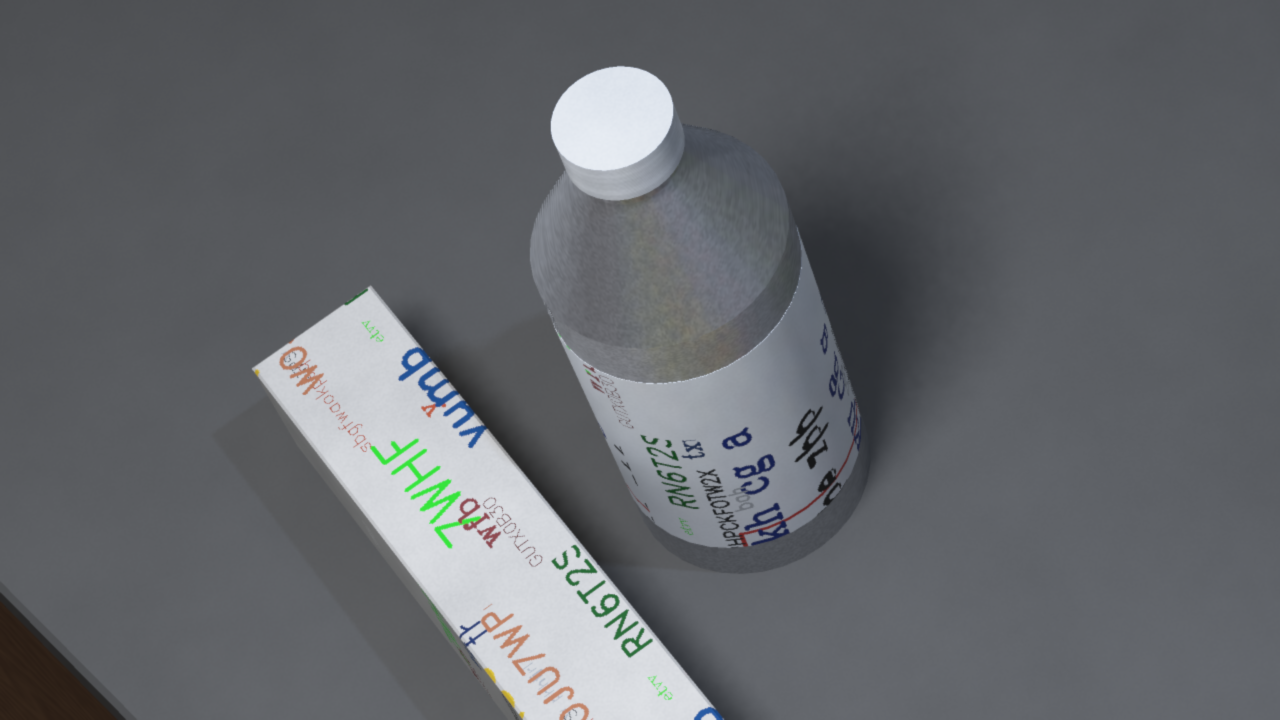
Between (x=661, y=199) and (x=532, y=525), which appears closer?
(x=661, y=199)

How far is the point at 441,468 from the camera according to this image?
1.036m

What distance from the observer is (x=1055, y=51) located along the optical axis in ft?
3.665

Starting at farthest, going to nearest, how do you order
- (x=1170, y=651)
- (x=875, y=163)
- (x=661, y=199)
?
(x=875, y=163) > (x=1170, y=651) > (x=661, y=199)

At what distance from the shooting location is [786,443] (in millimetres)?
1004

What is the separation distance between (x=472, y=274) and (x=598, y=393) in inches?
5.63

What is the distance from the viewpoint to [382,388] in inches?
41.48

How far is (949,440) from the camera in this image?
1058mm

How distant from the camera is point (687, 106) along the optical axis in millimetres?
1136

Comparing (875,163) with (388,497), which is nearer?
(388,497)

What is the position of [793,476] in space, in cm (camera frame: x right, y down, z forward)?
(4.0, 3.1, 101.7)

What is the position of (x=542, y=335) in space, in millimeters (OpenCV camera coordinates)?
(-28, -7, 1106)

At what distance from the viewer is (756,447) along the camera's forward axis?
39.30 inches

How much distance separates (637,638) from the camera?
996 millimetres

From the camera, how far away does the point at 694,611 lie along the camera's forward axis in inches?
41.25

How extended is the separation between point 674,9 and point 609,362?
0.718 ft

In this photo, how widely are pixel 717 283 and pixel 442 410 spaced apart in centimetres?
12.6

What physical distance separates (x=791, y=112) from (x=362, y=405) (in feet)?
0.537

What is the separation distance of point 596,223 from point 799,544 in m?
0.142

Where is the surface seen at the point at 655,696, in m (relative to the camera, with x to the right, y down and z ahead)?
(0.004, 0.085, 0.986)

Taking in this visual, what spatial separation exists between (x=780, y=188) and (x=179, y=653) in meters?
0.232

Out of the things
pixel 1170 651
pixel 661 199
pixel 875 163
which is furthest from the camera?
pixel 875 163
